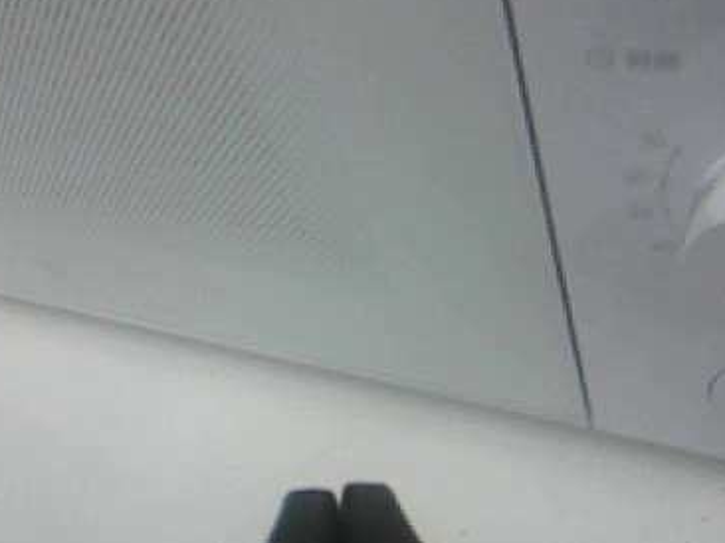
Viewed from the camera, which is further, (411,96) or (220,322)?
(220,322)

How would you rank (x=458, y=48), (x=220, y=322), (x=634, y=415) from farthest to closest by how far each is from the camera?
(x=220, y=322) → (x=634, y=415) → (x=458, y=48)

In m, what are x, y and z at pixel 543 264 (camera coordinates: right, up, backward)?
(0.036, 0.001, -0.201)

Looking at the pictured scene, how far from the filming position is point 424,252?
0.712 ft

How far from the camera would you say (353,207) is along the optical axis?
216mm

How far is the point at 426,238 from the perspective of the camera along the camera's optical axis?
8.37 inches

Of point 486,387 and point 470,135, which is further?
point 486,387

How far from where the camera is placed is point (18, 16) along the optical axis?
0.704 feet

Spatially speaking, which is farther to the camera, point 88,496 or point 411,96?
point 88,496

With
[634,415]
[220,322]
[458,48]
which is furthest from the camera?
[220,322]

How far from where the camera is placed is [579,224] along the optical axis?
18.7cm

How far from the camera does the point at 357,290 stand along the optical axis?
0.24m

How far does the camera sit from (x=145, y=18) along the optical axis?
19.8 centimetres

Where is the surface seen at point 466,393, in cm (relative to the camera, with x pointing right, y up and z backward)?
(2.7, -3.2, -25.8)

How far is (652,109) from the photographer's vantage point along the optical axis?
0.520ft

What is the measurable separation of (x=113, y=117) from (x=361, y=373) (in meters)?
0.10

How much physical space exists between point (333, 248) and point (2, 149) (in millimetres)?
98

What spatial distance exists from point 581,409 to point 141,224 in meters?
0.12

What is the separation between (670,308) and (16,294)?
0.23 meters

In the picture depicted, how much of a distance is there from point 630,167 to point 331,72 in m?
0.06

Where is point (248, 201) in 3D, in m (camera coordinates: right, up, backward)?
(-0.027, 0.017, -0.233)

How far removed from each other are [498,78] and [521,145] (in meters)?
0.01

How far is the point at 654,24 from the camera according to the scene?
0.15 m
